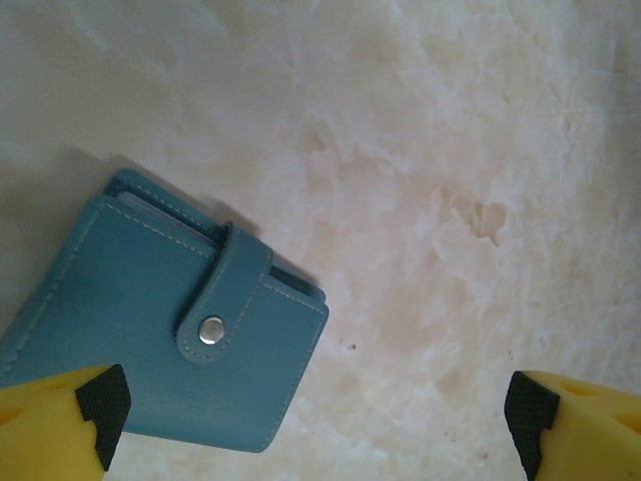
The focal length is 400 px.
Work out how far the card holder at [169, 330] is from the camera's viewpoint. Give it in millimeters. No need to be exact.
135
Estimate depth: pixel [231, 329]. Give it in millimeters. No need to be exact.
145
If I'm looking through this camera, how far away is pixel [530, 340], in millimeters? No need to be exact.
334
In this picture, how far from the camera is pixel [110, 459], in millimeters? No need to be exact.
89
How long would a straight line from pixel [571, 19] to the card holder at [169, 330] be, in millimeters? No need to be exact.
316
